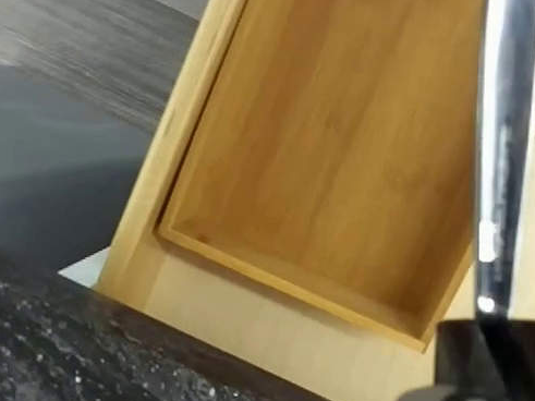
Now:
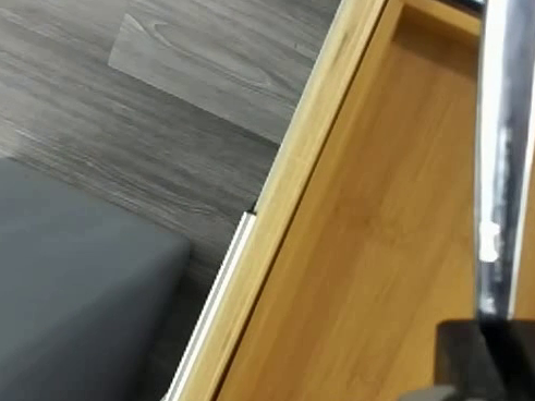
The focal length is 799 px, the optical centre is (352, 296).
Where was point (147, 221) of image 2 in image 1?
[143, 131]
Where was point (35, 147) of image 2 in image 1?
[34, 56]
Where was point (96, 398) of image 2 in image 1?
hidden
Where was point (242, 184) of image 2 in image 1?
hidden
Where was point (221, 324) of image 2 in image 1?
[207, 28]
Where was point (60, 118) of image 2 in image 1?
[60, 28]
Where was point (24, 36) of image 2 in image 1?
out of view
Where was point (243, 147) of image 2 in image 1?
hidden
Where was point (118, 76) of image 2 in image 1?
out of view
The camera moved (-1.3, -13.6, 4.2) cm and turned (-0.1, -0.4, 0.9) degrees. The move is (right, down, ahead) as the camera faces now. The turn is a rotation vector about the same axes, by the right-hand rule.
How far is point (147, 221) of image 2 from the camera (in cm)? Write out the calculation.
Same point in image 1: (143, 131)
Lens distortion: small
With the camera's turn undone = (143, 131) rotated by (0.1, 0.4, -0.9) degrees = (146, 133)
Parallax in y = 133 - 221 = -88 px
Pixels from centre = 133 - 296 = -163 px
Depth = (focal length * move down - pixels from centre * move ahead) / parallax = (799 * (-13.6) - (-163) * 4.2) / (-88) = (-10866.4 - (-684.6)) / (-88) = -10181.8 / (-88) = 115.7 cm
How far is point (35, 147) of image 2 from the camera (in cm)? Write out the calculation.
Same point in image 1: (34, 56)
Lens distortion: small
With the camera's turn undone = (34, 56) rotated by (0.1, 0.4, -0.9) degrees = (37, 60)
Parallax in y = 60 - 147 = -87 px
Pixels from centre = 60 - 296 = -236 px
Depth = (focal length * move down - pixels from centre * move ahead) / parallax = (799 * (-13.6) - (-236) * 4.2) / (-87) = (-10866.4 - (-991.2)) / (-87) = -9875.2 / (-87) = 113.5 cm
